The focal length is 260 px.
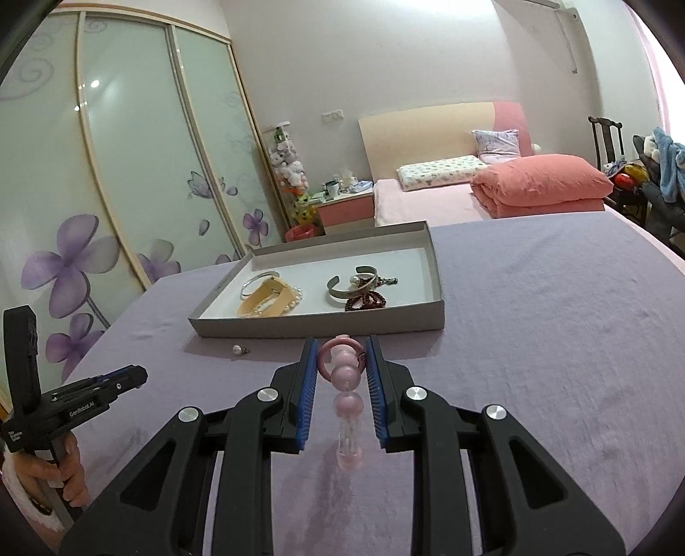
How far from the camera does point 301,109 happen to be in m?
1.885

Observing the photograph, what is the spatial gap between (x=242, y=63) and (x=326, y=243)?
2411 millimetres

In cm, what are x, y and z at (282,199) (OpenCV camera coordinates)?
(-55.1, -72.2, 233.9)

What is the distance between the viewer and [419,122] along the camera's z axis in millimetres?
1769

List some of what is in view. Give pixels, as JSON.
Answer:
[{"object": "pink bead bracelet", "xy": [345, 377]}]

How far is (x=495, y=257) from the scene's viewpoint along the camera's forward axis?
310 mm

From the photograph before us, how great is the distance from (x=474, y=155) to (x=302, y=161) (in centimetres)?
146.7

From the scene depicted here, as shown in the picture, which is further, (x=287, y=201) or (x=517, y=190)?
(x=287, y=201)

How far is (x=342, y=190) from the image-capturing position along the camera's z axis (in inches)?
79.87

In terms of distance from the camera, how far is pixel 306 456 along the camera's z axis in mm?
162

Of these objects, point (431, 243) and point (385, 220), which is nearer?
point (431, 243)

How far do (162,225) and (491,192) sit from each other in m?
1.615

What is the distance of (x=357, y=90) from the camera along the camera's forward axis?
174.8 cm

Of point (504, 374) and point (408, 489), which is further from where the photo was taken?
point (504, 374)

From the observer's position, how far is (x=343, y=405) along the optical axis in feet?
0.357

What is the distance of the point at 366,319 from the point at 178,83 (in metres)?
1.825

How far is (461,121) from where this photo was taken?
1.690 meters

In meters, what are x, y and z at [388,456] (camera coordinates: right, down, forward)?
(0.031, 0.122, 0.148)
